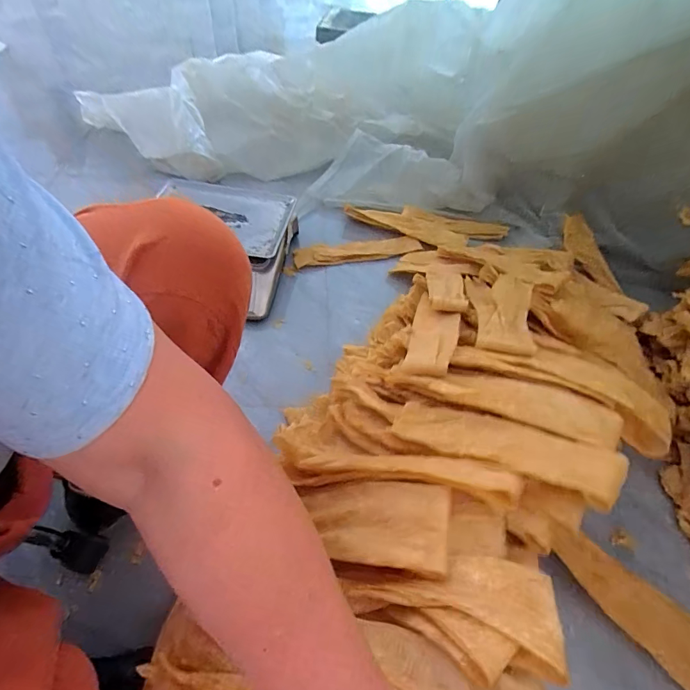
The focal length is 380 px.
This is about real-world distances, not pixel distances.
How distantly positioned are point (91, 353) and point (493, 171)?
115.4 centimetres

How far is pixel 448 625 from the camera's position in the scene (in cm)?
30.2

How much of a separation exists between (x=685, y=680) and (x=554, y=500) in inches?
15.92

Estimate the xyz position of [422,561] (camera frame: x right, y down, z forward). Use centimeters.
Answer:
(6.9, 19.4, 34.2)

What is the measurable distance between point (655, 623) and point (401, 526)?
0.47 metres

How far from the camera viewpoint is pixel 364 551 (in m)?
0.37

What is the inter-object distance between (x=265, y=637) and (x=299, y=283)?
79.7 cm

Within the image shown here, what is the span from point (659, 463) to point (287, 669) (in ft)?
2.62

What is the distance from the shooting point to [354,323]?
869 millimetres

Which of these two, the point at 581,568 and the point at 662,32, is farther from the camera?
the point at 662,32

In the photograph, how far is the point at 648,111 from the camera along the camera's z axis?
817 mm

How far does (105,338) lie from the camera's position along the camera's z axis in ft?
0.57

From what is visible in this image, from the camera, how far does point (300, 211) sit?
3.865 ft

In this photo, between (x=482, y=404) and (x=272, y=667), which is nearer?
(x=272, y=667)

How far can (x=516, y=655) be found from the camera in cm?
29.0

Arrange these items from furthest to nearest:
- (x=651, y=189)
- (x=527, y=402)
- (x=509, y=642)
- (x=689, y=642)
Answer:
(x=651, y=189), (x=689, y=642), (x=527, y=402), (x=509, y=642)

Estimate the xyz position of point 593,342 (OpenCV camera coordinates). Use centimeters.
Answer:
(46.1, -0.5, 70.8)

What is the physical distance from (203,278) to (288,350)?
42.9 centimetres

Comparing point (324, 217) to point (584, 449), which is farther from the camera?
point (324, 217)

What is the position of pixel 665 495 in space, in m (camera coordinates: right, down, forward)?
(0.575, 0.269, 0.683)

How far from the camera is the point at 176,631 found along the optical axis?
0.47 meters

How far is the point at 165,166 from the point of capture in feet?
3.73

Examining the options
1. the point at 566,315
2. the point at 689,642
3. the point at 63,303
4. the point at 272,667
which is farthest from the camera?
the point at 566,315
